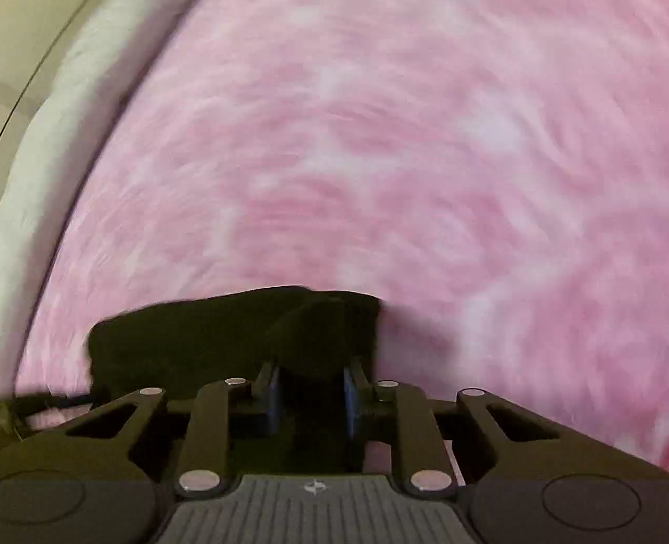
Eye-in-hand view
Euclidean distance the surface at x=551, y=136 to the surface at x=268, y=543	218 mm
the surface at x=572, y=11 depth	185 mm
more distant: the surface at x=24, y=43 or the surface at x=402, y=229	the surface at x=24, y=43
nearer the camera, the surface at x=268, y=543 or the surface at x=275, y=277	the surface at x=268, y=543
distance between the surface at x=20, y=363 and the surface at x=275, y=277	781 mm
farther from viewpoint the surface at x=551, y=136 vs the surface at x=20, y=363	the surface at x=20, y=363
distance the surface at x=24, y=43 to the surface at x=402, y=229	2163 mm
